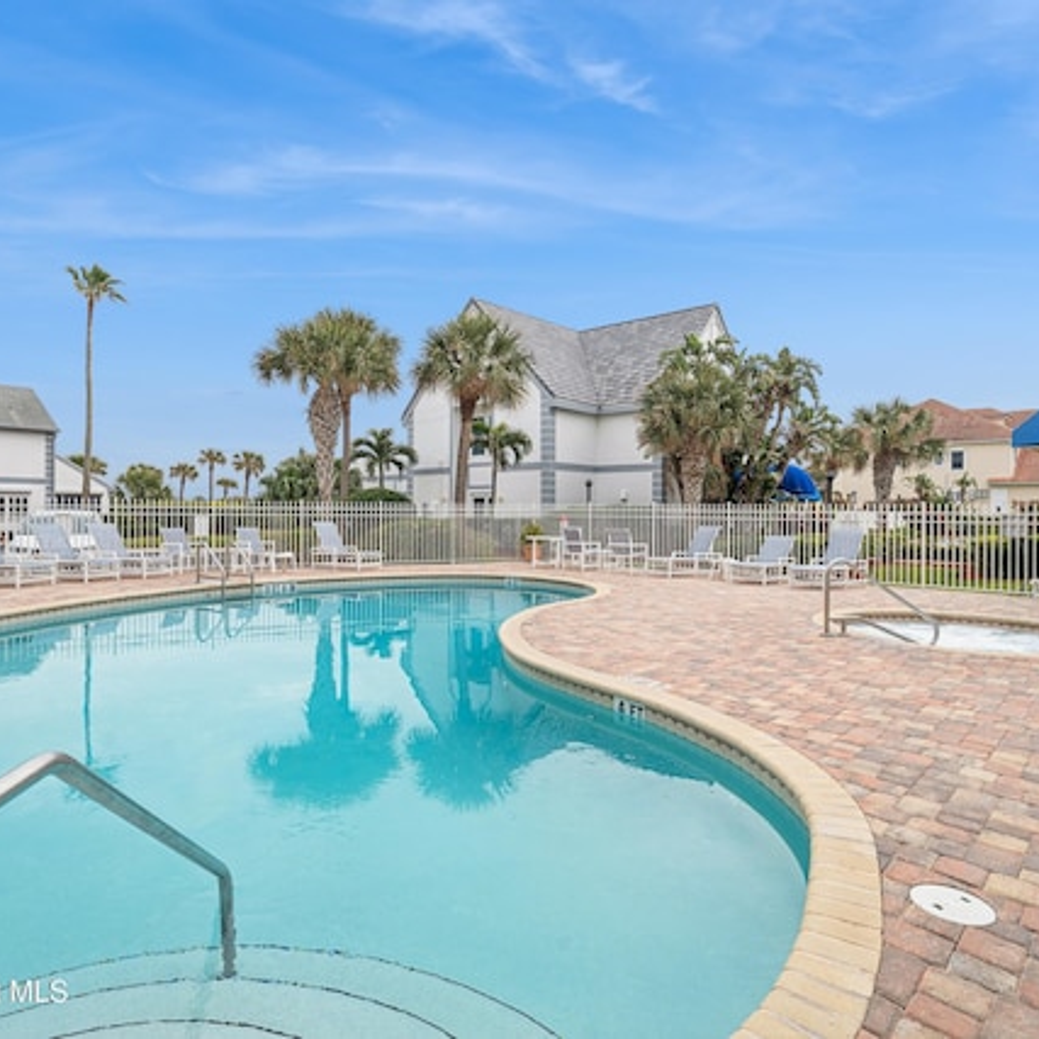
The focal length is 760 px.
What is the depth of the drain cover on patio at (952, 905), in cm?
303.1
